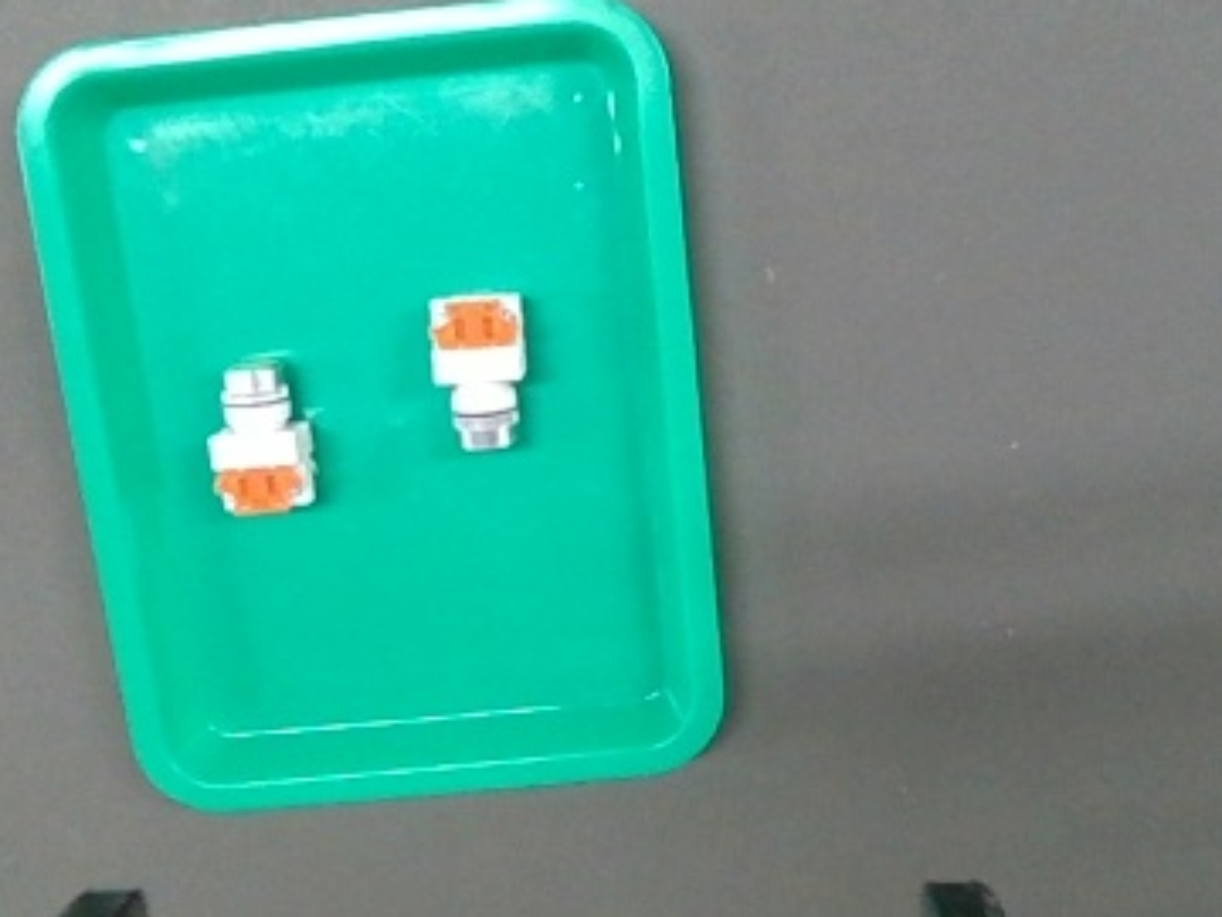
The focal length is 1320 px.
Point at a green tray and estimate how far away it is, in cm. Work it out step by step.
Pixel: (497, 616)
Opposite edges: (336, 21), (413, 792)
Apparent size = √((413 − 336)² + (792 − 21)²) = 775 px
Physical size ≈ 33.0 cm
Distance = focal length × physical size / apparent size = 1320 × 33.0 / 775 = 56.2 cm
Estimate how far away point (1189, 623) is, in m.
0.599
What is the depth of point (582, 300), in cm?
56.6
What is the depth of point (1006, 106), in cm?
55.0
